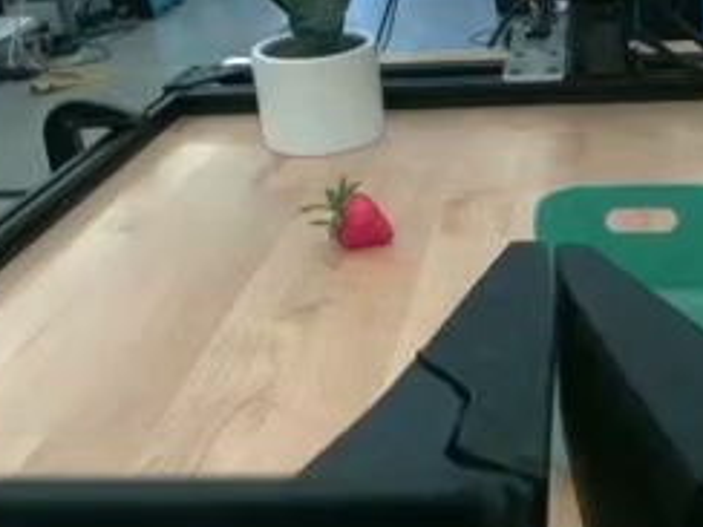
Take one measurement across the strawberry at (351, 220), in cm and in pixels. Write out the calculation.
Actual size ≈ 4.2 cm
Edge pixels: (326, 194), (376, 245)
Size in the image = √((376 - 326)² + (245 - 194)²) = 71 px
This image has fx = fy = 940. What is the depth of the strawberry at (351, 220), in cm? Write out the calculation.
Depth = focal length × actual size / size in the image = 940 × 4.2 / 71 = 55.6 cm
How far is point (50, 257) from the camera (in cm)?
56.2
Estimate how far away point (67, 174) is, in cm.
64.2
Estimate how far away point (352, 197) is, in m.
0.55
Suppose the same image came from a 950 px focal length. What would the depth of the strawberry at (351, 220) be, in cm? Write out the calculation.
Depth = focal length × actual size / size in the image = 950 × 4.2 / 71 = 56.2 cm
